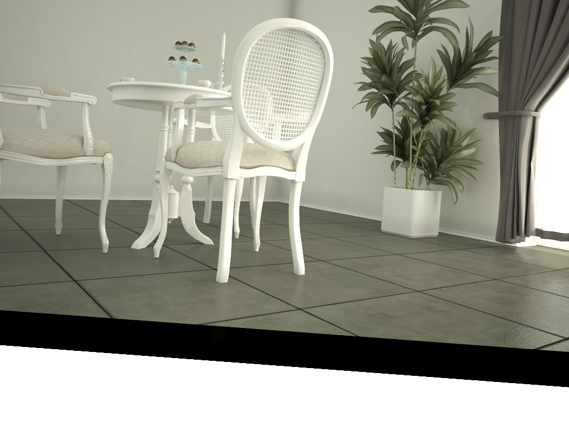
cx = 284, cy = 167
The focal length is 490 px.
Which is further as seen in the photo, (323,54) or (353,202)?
(353,202)

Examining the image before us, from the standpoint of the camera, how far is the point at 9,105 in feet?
14.0

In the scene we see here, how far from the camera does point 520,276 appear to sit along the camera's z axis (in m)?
2.49

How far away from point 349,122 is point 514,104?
75.6 inches

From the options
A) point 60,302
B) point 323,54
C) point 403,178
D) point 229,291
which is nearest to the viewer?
point 60,302

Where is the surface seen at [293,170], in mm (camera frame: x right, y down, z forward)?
(38, 15, 2152)

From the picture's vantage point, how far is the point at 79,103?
4.59m

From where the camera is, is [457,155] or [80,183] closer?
[457,155]

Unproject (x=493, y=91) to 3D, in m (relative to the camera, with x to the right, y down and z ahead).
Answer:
(1.51, -0.55, 3.54)

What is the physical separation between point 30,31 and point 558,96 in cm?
427

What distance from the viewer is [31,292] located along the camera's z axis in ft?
5.39

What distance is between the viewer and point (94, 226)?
10.2ft

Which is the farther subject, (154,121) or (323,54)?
(154,121)

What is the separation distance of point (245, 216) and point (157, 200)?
1.68 meters

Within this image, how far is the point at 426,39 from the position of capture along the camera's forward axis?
4322 mm

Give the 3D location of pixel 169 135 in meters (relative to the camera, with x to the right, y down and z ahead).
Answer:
(-0.65, -0.18, 2.77)

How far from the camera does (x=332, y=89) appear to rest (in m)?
5.31

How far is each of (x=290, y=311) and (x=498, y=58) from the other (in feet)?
8.72

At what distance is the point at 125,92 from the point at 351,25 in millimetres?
3257

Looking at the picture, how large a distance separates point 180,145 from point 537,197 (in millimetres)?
2587

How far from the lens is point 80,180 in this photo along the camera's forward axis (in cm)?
464

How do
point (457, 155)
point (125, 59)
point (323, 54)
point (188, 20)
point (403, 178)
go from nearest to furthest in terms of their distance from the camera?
point (323, 54) < point (457, 155) < point (403, 178) < point (125, 59) < point (188, 20)

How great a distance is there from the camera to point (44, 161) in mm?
2129
